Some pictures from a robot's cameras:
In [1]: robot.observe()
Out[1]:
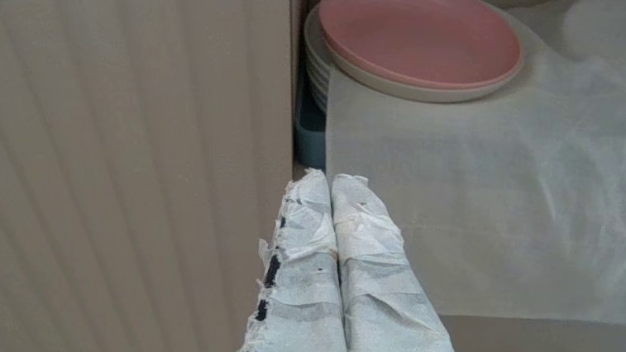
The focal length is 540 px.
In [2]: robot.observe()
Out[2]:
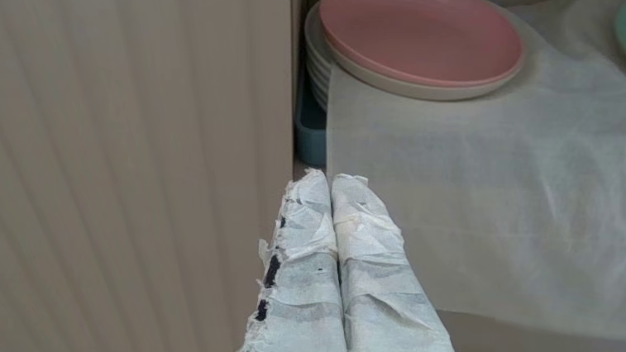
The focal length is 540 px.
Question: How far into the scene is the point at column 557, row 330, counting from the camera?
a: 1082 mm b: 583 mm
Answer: b: 583 mm

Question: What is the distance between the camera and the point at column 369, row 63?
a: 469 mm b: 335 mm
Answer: a: 469 mm

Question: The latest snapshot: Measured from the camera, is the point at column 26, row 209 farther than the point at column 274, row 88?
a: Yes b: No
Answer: a: Yes

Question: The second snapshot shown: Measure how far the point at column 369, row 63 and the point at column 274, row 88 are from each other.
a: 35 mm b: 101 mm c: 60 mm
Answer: b: 101 mm

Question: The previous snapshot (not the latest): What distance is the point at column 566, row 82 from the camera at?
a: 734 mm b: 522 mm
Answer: b: 522 mm

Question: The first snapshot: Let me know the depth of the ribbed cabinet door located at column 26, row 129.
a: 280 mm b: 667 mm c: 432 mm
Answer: c: 432 mm

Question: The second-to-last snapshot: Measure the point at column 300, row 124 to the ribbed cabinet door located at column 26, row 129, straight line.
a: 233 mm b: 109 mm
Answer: a: 233 mm

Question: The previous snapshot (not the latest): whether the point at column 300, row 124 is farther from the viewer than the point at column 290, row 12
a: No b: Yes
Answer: b: Yes

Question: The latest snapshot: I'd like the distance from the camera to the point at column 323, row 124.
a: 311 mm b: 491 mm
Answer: b: 491 mm

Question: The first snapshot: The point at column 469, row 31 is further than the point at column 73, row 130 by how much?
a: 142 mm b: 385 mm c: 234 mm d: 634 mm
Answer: a: 142 mm

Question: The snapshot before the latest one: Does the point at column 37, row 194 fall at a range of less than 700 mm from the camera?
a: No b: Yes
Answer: b: Yes

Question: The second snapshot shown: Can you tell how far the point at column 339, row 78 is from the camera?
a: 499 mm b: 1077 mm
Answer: a: 499 mm

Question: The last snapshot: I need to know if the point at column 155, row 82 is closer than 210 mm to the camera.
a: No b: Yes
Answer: a: No

